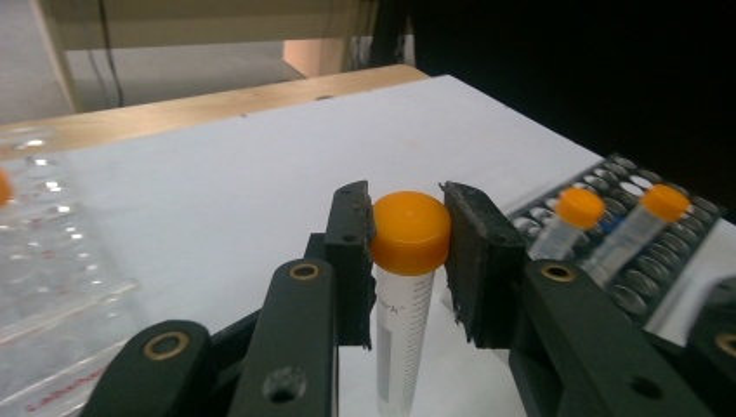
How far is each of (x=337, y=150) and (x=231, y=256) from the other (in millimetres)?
184

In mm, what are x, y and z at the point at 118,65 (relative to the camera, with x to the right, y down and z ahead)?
(-1255, -724, 1886)

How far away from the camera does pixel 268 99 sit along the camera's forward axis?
0.52 m

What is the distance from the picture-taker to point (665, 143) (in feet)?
2.96

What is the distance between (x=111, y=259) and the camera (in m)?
0.26

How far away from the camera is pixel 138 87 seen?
175.1 cm

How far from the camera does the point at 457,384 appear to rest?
242mm

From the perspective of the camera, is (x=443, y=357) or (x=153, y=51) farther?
(x=153, y=51)

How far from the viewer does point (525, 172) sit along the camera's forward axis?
0.46 meters

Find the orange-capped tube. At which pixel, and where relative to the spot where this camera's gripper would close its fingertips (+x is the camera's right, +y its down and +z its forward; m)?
[400, 287], offset (-0.001, 0.012, -0.019)

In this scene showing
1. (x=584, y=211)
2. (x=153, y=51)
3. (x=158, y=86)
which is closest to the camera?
(x=584, y=211)

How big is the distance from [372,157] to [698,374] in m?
0.38

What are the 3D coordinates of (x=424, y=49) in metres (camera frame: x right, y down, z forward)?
(0.229, -0.640, 1.511)

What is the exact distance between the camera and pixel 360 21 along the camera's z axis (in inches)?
69.83

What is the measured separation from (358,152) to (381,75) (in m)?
0.29

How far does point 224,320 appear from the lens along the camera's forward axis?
24.5 centimetres

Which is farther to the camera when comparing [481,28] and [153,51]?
[153,51]

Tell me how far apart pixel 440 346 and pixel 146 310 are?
195 millimetres
